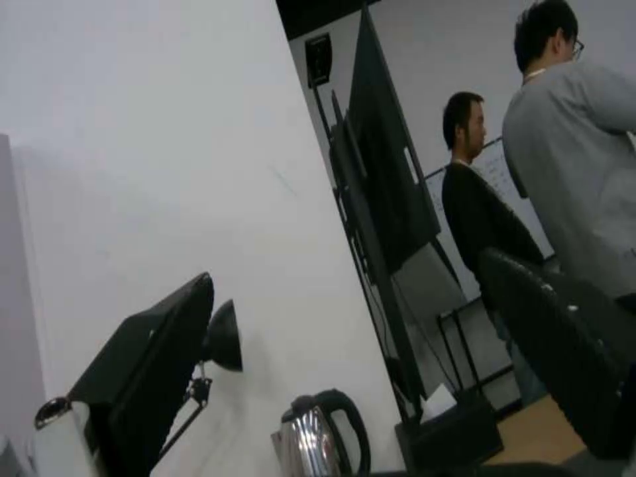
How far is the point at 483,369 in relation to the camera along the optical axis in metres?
2.54

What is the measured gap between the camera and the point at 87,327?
87.0cm

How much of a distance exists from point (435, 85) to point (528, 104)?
1994 millimetres

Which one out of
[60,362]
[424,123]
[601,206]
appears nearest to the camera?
[60,362]

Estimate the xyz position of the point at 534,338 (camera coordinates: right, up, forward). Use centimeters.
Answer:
(6.5, -2.1, 9.6)

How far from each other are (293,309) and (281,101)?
0.47 metres

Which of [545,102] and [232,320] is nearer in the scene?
[232,320]

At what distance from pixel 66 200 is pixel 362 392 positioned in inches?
37.18

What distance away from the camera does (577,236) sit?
110.8cm

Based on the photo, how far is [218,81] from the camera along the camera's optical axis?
38.40 inches

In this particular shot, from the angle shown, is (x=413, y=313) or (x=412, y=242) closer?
(x=412, y=242)

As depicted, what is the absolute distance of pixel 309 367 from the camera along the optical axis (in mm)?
862

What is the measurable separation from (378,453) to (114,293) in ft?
2.59

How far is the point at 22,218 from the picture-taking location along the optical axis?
90.2cm

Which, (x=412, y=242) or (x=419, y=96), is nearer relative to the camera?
(x=412, y=242)

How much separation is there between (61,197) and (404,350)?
108.1cm

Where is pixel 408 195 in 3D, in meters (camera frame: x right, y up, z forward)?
(0.252, 0.107, 0.900)

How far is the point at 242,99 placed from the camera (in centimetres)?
96.8

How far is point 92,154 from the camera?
940 millimetres

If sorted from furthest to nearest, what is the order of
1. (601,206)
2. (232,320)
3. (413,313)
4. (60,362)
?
(413,313) > (601,206) > (60,362) > (232,320)

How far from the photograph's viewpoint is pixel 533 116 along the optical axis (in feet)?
3.87

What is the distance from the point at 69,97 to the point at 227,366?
0.84 m

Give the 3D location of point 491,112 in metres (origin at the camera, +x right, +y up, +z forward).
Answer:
(1.615, 0.946, 2.971)
